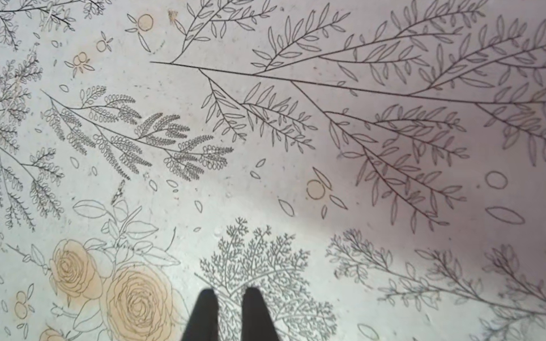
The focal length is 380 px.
Which lies at the greater depth: the spot at pixel (248, 226) or the spot at pixel (5, 319)?
A) the spot at pixel (5, 319)
B) the spot at pixel (248, 226)
-> A) the spot at pixel (5, 319)
Compute the depth of the spot at pixel (333, 262) in camera coordinates.
A) 0.111 m
B) 0.165 m
-> B) 0.165 m
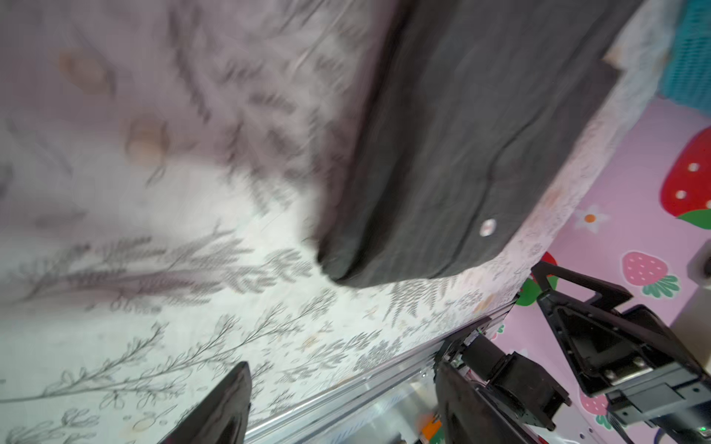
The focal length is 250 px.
Which lies at the greater depth: the spot at pixel (529, 320) or the spot at pixel (199, 158)?
A) the spot at pixel (529, 320)
B) the spot at pixel (199, 158)
-> A) the spot at pixel (529, 320)
Compute the depth of the spot at pixel (479, 38) in camera coordinates.
A) 0.157 m
B) 0.091 m
-> B) 0.091 m
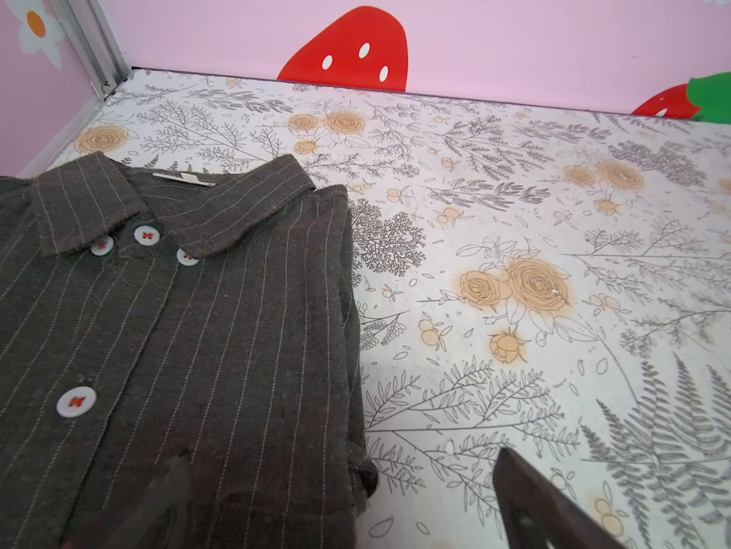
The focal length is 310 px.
Which lies at the greater depth: the spot at pixel (507, 107) or the spot at pixel (97, 479)?
A) the spot at pixel (507, 107)
B) the spot at pixel (97, 479)
-> A) the spot at pixel (507, 107)
Compute the depth of the spot at pixel (459, 308) in camera coordinates.
A) 0.195 m
B) 0.020 m
C) 0.091 m
D) 0.043 m
-> A) 0.195 m
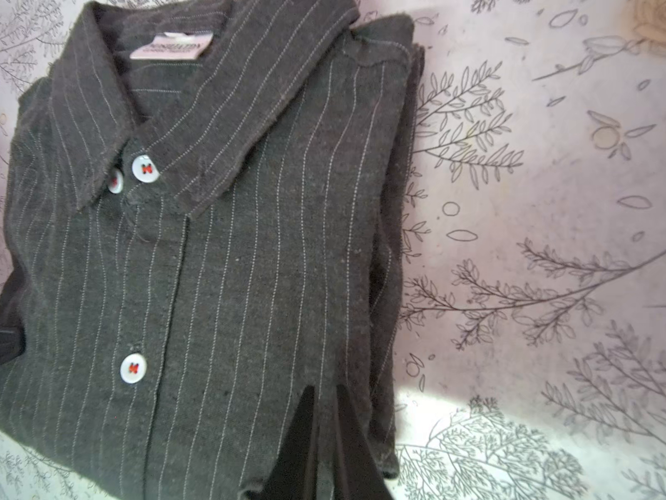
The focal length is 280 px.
Which lies at the greater depth: the spot at pixel (51, 268) or the spot at pixel (457, 74)?
A) the spot at pixel (457, 74)
B) the spot at pixel (51, 268)
-> B) the spot at pixel (51, 268)
Compute the depth of the spot at pixel (296, 109) in camera coordinates.
A) 0.116 m
B) 0.212 m
-> A) 0.116 m
